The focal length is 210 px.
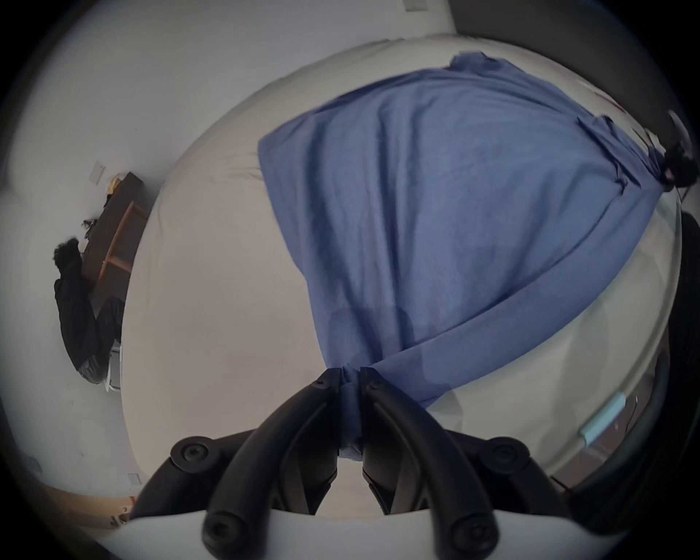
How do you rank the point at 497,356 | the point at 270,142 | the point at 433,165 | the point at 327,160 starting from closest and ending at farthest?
the point at 497,356 < the point at 433,165 < the point at 327,160 < the point at 270,142

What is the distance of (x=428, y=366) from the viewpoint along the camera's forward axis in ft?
0.39

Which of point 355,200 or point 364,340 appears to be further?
point 355,200

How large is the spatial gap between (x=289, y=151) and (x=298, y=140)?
0.92 inches

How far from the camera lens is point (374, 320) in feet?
0.48

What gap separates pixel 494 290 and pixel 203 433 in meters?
0.33

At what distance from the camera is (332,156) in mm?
225

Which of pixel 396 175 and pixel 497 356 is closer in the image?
pixel 497 356

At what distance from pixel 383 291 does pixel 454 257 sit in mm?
59

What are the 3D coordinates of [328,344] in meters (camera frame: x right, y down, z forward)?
(-0.016, 0.048, 0.150)

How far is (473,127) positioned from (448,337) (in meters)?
0.24

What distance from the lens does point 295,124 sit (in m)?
0.30

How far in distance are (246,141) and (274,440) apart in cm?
55.5

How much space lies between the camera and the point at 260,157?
0.989ft

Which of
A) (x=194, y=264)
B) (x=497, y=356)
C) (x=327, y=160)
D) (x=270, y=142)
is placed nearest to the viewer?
(x=497, y=356)

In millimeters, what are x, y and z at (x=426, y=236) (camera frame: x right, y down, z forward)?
(60, -35, 154)

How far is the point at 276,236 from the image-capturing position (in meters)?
0.21

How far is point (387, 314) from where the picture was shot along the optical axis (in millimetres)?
145

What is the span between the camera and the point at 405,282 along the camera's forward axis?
151 mm

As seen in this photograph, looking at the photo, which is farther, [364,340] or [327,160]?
[327,160]

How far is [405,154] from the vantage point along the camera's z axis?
0.18 m

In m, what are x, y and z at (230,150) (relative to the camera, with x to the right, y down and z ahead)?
(-0.302, -0.332, 0.401)

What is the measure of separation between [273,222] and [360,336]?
0.16 meters
